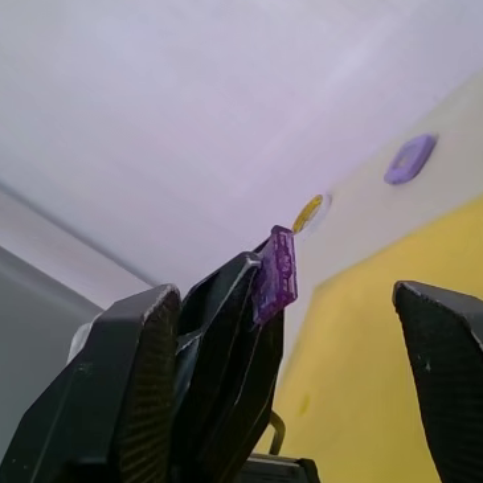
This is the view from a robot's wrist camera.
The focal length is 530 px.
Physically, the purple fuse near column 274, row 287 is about 2 cm in length.
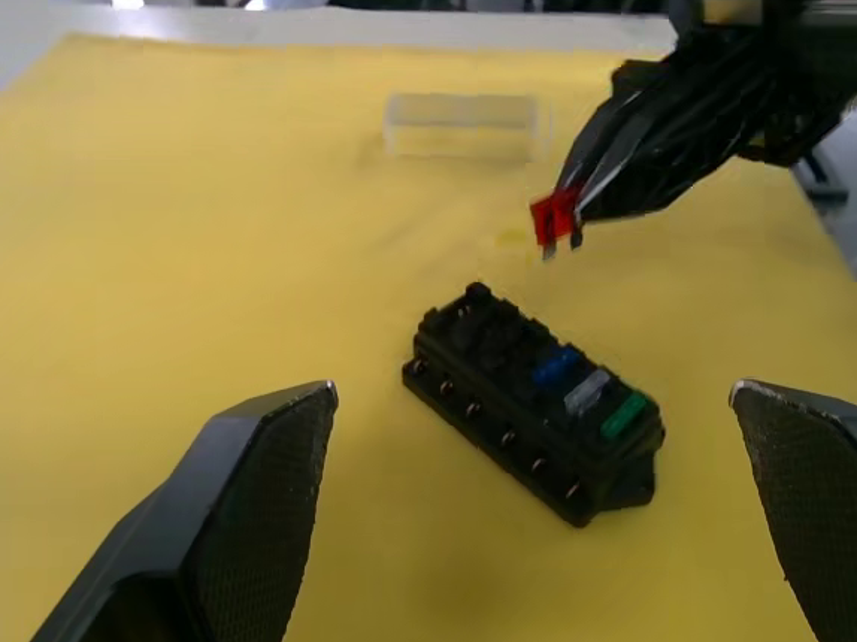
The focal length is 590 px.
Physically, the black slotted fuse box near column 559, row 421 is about 10 cm in length.
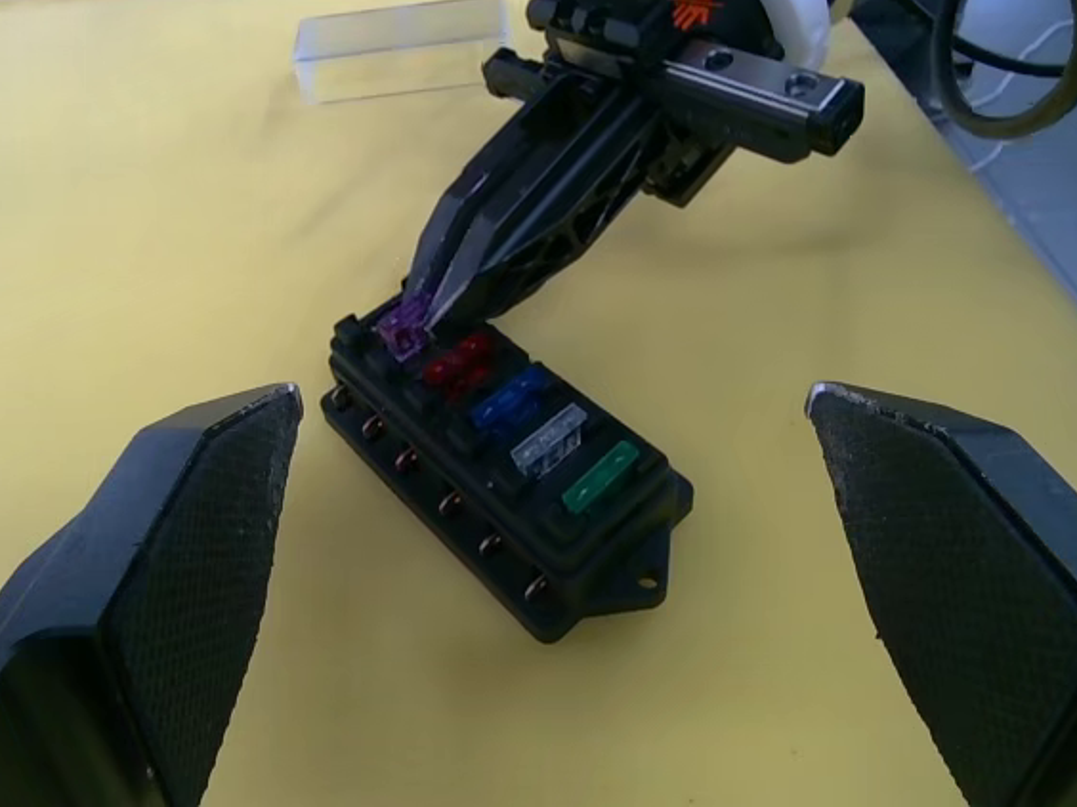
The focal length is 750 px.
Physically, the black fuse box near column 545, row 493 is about 10 cm in length.
